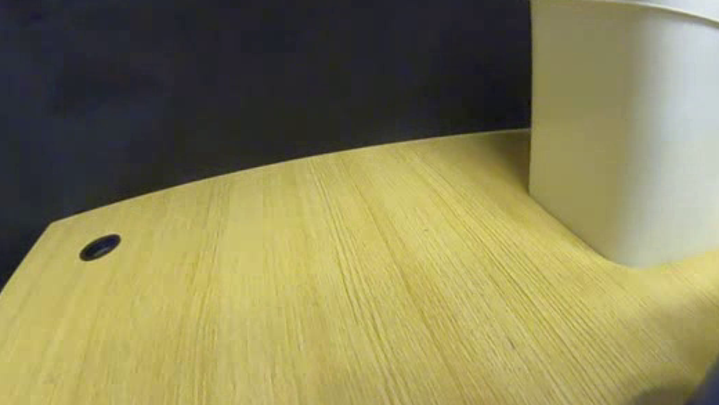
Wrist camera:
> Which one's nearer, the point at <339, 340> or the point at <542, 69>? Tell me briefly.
The point at <339, 340>, it seems.
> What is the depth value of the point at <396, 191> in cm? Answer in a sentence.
The point at <396, 191> sits about 49.5 cm away.
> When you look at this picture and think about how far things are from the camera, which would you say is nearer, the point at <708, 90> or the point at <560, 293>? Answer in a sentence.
The point at <708, 90> is nearer the lens.
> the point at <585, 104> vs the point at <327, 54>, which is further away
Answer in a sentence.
The point at <327, 54> is farther.
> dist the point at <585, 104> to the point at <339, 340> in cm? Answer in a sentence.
I'd say 28.0 cm.
